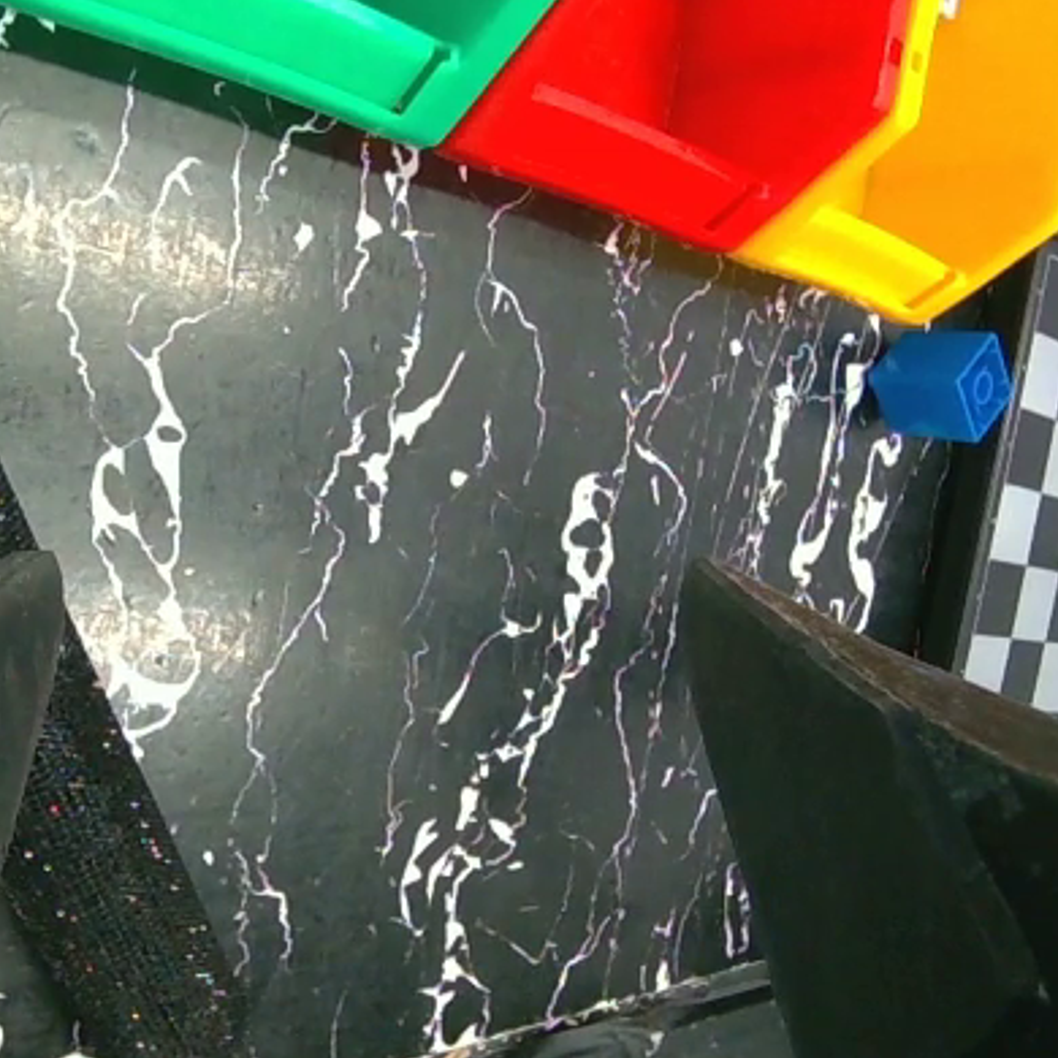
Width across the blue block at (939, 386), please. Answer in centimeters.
around 5.3cm
